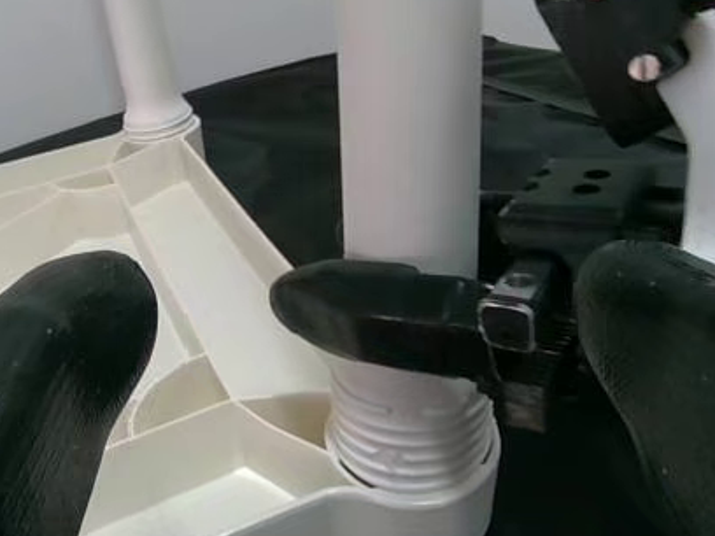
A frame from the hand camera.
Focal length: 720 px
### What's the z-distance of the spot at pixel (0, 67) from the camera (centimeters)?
48.5

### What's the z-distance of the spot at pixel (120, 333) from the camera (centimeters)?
8.5

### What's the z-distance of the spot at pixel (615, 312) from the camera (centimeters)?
9.3

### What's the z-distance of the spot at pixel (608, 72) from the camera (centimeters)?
15.9

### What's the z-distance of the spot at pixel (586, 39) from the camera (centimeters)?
15.8

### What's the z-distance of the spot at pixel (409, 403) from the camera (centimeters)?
19.4

